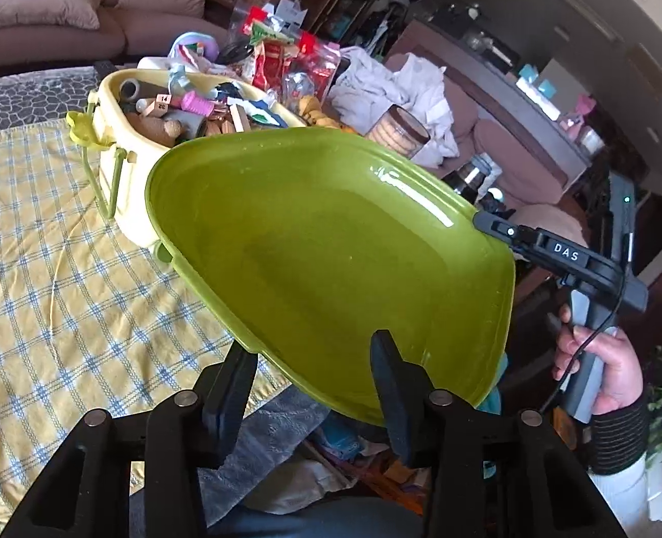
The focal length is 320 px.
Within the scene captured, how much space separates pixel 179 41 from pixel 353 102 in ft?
2.755

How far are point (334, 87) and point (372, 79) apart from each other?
18.7 centimetres

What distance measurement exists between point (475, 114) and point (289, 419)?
5.539 ft

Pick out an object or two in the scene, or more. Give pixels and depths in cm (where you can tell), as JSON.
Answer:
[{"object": "pale yellow bin", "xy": [127, 215], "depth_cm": 26.2}, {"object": "yellow checked cloth", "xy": [10, 261]}, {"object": "lime-green plastic lid", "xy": [332, 246], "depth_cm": 24.4}]

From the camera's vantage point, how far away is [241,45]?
1.982 ft

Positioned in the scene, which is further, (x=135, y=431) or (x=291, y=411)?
(x=291, y=411)

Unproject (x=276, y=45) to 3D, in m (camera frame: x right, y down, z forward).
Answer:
(-0.105, -0.451, 0.516)

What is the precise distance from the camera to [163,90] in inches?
11.15

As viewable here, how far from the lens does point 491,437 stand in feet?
0.215

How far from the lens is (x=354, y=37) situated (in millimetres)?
2414

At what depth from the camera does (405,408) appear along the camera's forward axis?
3.04 inches

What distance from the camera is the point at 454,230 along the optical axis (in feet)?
0.963

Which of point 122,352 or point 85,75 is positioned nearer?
point 122,352

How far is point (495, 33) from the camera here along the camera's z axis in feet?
8.693

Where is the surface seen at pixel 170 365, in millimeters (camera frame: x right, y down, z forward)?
(-148, 91, 256)

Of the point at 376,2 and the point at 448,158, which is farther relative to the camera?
the point at 376,2

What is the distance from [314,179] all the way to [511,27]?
424.1 centimetres

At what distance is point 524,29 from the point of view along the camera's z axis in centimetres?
245.0
